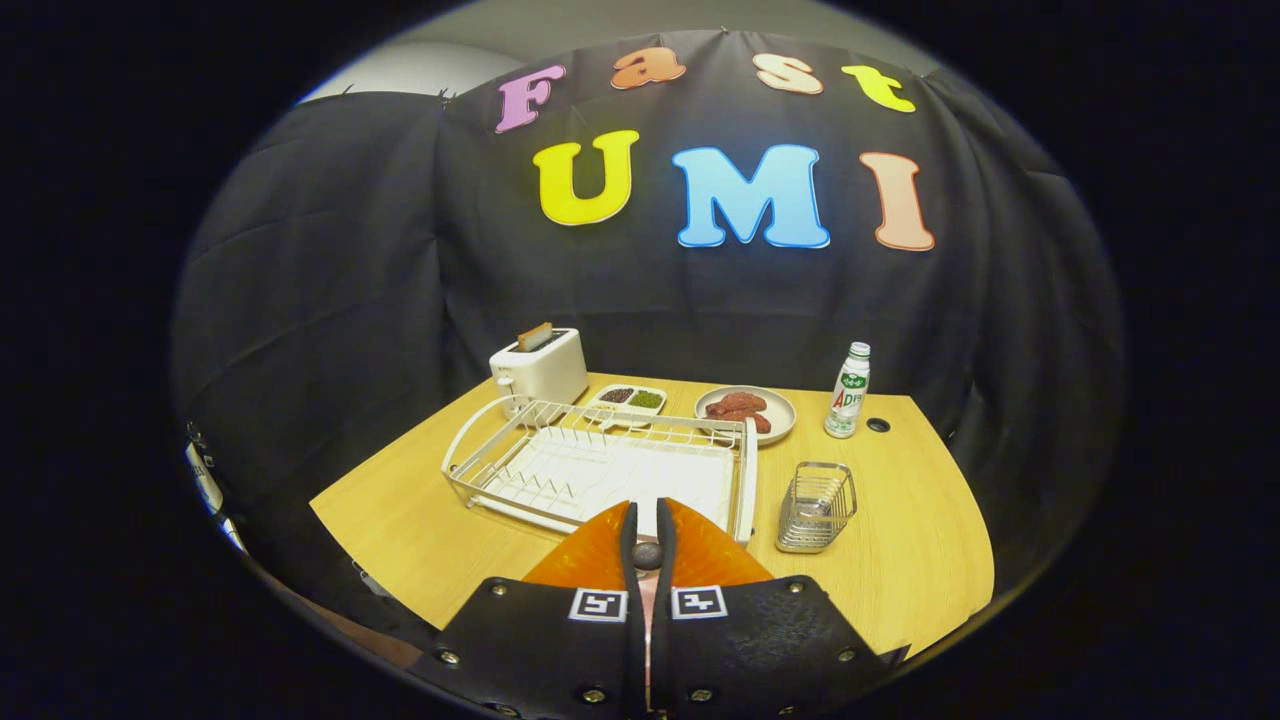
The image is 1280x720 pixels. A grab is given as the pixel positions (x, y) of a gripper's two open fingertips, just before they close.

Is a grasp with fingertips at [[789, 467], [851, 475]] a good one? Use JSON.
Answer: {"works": false, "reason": "slips"}

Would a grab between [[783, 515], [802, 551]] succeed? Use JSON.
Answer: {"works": false, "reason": "finger_hits_object"}

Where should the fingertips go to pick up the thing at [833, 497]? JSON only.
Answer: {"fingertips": [[780, 503], [849, 507]]}

